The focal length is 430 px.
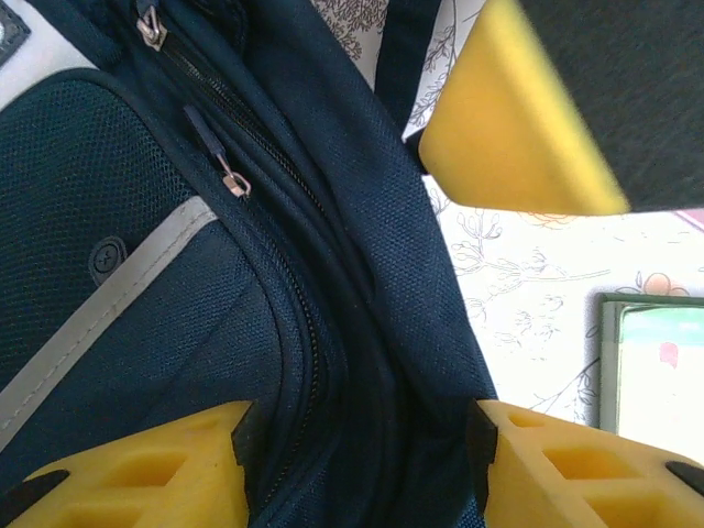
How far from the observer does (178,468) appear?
6.9 cm

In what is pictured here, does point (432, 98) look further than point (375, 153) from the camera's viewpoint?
Yes

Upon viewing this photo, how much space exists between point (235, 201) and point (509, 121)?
0.261 ft

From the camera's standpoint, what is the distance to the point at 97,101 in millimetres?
125

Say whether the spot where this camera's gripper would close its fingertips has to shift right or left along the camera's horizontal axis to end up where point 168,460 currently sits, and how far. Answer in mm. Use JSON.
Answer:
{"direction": "left", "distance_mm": 33}

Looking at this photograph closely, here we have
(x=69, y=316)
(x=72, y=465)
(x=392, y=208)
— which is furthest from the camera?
(x=69, y=316)

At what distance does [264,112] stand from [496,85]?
0.242 ft

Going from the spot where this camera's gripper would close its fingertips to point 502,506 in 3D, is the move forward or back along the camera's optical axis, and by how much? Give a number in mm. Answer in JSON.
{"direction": "back", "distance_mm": 20}

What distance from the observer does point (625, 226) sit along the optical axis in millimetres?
195

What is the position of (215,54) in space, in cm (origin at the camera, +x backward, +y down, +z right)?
(-12.3, -6.1, -4.1)

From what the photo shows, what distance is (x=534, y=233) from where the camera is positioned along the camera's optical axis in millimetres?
197

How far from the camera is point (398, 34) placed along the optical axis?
0.205 metres

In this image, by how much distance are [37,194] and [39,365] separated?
4.9 centimetres

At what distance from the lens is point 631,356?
0.574 ft

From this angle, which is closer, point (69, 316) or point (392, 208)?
point (392, 208)

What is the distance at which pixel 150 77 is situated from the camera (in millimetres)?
133

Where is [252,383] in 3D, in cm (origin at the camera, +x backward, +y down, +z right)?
(-11.3, 3.1, -2.7)

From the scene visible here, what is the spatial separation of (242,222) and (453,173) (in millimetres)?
60

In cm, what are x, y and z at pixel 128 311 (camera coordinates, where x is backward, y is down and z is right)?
(-11.9, 1.3, -6.3)

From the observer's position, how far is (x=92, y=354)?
4.66 inches

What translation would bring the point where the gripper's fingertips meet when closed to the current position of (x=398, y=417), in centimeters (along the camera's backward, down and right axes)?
(-1.7, 0.5, 0.9)

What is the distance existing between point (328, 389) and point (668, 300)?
0.513 ft

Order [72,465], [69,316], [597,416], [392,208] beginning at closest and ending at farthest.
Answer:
[72,465] < [392,208] < [69,316] < [597,416]

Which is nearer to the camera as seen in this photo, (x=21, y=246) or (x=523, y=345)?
(x=21, y=246)

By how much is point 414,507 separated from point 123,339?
0.090 m

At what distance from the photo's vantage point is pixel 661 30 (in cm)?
4.8

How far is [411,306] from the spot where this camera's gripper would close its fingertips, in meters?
0.027
